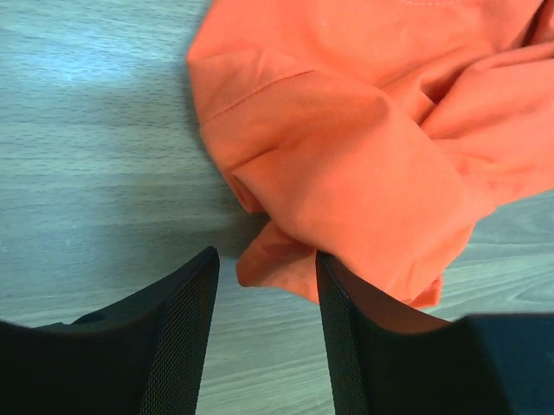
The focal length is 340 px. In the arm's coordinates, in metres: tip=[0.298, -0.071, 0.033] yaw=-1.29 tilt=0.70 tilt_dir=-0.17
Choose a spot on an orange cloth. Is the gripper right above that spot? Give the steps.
Orange cloth: pixel (376, 123)
Going straight down, the gripper lands at: (266, 249)
Error right in the picture ≈ 0.041 m
Error up in the picture ≈ 0.054 m
Picture right, in the arm's axes = (cos(yaw), sin(yaw)) = (cos(-1.29), sin(-1.29)) = (0.277, -0.961)
Picture up, in the arm's axes = (-sin(yaw), cos(yaw)) = (0.961, 0.277)
Move = error right * picture right + error up * picture up = 0.041 * (0.277, -0.961) + 0.054 * (0.961, 0.277) = (0.063, -0.024) m
Target = tip + move = (0.298, -0.071) + (0.063, -0.024) = (0.361, -0.095) m
Length of the move = sqrt(0.063^2 + (-0.024)^2) = 0.067 m
Lined up (within 0.02 m)? 0.067 >= 0.02, so no
